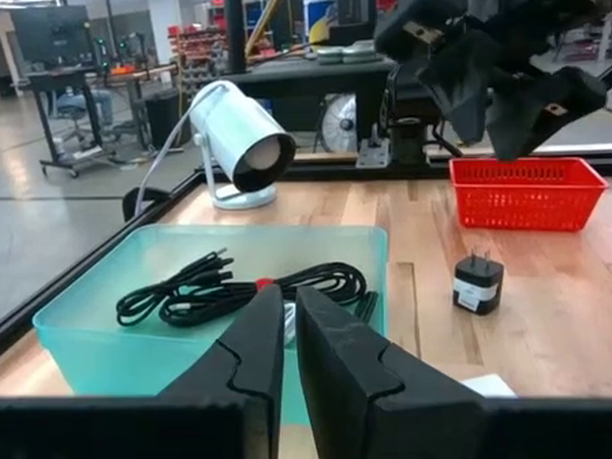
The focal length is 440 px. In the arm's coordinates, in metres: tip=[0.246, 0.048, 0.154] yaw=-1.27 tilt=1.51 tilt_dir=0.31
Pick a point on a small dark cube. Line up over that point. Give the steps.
Small dark cube: at (477, 284)
Where the gripper would land: below the image
Gap right in the image ~ 0.180 m
Gap up in the image ~ 0.256 m
Image right, in the arm's axes = (cos(yaw), sin(yaw)) = (cos(-1.27), sin(-1.27)) = (0.296, -0.955)
Image up, in the arm's axes = (-sin(yaw), cos(yaw)) = (0.955, 0.296)
Move = gap right * image right + gap up * image up = 0.180 * (0.296, -0.955) + 0.256 * (0.955, 0.296) = (0.298, -0.096) m
Target = tip + move = (0.246, 0.048) + (0.298, -0.096) = (0.544, -0.048) m
Length of the move = sqrt(0.298**2 + (-0.096)**2) = 0.313 m
Lined up already (within 0.02 m)? 0.313 >= 0.02, so no
